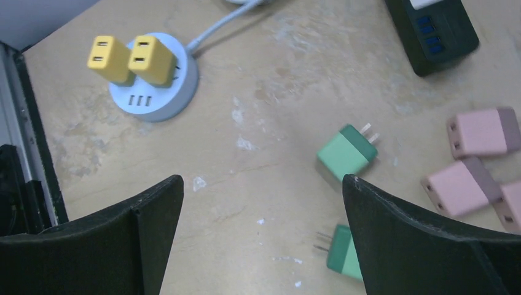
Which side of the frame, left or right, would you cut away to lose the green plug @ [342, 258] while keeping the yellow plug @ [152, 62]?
Right.
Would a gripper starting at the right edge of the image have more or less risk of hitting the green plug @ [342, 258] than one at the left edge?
More.
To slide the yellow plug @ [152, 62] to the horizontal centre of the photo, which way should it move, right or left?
Right.
